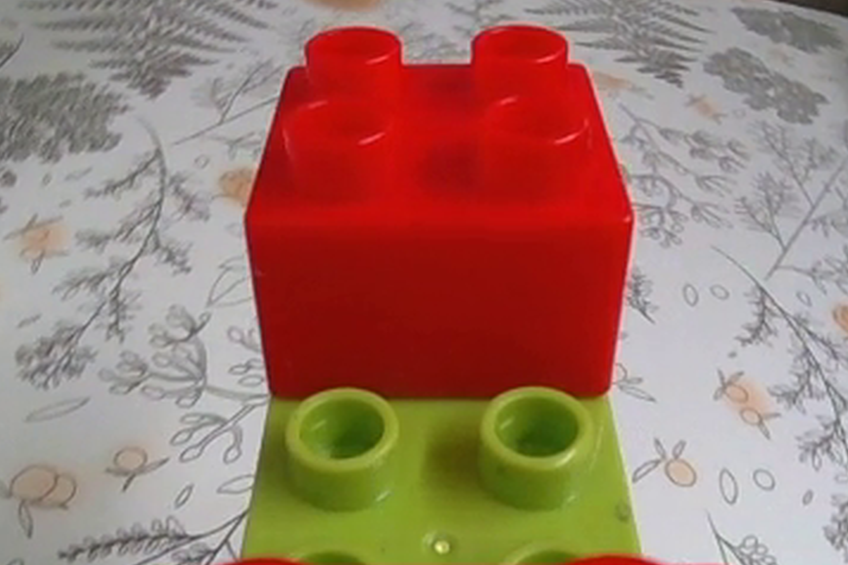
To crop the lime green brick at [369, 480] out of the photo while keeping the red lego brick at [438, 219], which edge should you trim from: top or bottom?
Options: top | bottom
bottom
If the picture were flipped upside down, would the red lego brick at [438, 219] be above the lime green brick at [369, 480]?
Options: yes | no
no
